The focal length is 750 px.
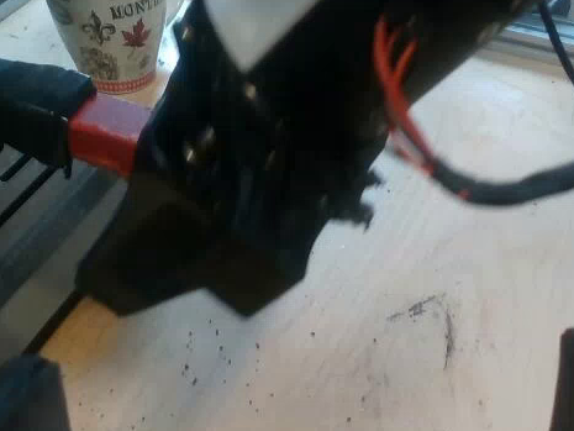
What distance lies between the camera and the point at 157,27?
0.49 metres

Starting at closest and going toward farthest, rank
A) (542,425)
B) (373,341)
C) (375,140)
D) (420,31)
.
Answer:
1. (420,31)
2. (375,140)
3. (542,425)
4. (373,341)

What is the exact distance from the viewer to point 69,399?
34.0 cm

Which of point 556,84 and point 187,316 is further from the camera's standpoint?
point 556,84

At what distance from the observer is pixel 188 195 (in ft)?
0.66

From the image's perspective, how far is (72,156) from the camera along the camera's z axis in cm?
24.8

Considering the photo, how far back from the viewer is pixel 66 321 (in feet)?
1.22

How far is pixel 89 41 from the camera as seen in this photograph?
48.3cm

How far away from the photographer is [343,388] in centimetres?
35.2

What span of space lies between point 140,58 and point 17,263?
0.21m

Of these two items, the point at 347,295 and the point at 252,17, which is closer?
the point at 252,17

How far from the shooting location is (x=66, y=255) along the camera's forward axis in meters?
0.35

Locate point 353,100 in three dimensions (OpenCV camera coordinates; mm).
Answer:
(17, -29, 190)

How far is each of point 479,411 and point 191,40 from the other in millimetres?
231

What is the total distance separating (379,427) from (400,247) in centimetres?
11.6

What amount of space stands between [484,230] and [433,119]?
10.9cm

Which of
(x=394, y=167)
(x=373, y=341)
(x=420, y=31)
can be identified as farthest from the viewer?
(x=394, y=167)

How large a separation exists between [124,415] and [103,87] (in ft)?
0.85

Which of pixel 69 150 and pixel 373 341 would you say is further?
pixel 373 341

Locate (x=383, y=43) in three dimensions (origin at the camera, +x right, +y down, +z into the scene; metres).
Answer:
(0.023, -0.041, 0.179)

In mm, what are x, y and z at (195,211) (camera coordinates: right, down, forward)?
(-25, -1, 205)

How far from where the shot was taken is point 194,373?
0.35m

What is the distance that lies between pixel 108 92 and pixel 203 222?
0.34 m
